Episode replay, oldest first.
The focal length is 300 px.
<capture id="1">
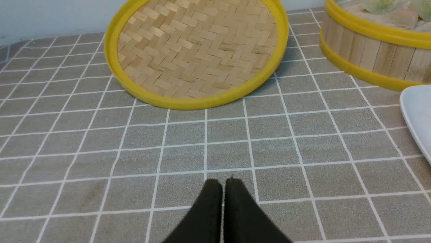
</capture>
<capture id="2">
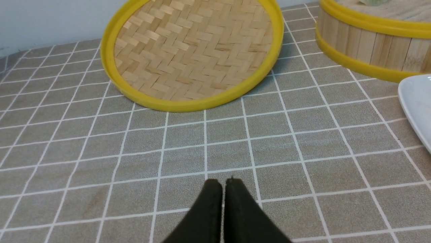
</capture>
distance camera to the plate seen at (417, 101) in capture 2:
0.313m
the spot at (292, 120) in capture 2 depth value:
0.340m
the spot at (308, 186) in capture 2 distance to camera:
0.274m
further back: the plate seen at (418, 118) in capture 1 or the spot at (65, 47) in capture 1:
the spot at (65, 47) in capture 1
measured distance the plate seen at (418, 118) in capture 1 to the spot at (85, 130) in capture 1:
0.366m
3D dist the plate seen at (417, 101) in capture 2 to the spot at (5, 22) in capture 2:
0.664m
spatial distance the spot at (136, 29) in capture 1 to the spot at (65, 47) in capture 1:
0.160m
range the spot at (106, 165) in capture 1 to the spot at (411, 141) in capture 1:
0.313m
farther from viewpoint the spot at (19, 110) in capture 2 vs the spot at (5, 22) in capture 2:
the spot at (5, 22) in capture 2
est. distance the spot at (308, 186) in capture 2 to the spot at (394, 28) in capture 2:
0.200m
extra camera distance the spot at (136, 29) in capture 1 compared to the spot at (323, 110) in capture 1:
0.119m
